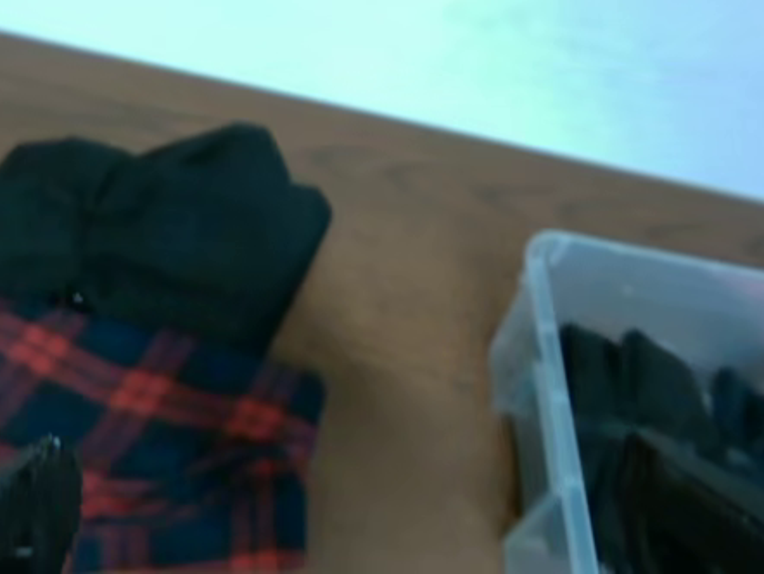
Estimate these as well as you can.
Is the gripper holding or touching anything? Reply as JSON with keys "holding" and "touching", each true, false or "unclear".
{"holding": false, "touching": "unclear"}
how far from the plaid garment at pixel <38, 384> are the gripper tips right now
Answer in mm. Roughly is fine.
about 356 millimeters
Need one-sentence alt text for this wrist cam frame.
Blurry view of a wooden surface with dark and red-plaid fabric on the left and a clear plastic bin of dark items on the right.
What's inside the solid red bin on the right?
The bin on the right is actually translucent and colourless, with dark items that look like folded fabric inside.
